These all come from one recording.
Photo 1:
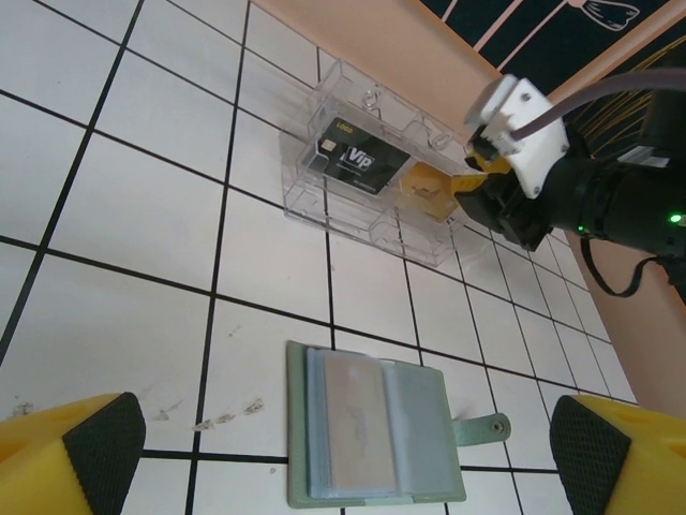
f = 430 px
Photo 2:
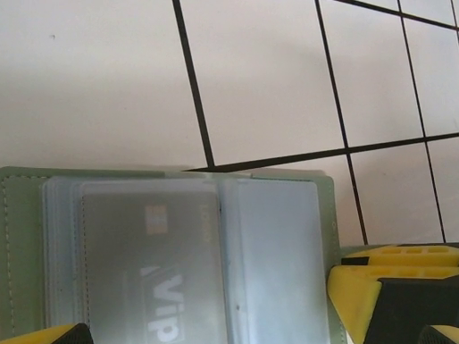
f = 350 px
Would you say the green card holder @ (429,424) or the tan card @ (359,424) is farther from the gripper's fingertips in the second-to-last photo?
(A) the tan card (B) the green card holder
B
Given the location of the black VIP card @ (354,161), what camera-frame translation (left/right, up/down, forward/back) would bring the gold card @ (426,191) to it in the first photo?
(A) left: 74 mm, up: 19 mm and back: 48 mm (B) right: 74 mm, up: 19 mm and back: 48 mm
A
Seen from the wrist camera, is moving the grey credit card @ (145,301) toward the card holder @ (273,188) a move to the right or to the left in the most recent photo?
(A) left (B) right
B
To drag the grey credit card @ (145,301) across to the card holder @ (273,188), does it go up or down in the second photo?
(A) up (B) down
A
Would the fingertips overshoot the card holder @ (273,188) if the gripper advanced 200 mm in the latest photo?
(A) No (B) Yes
B
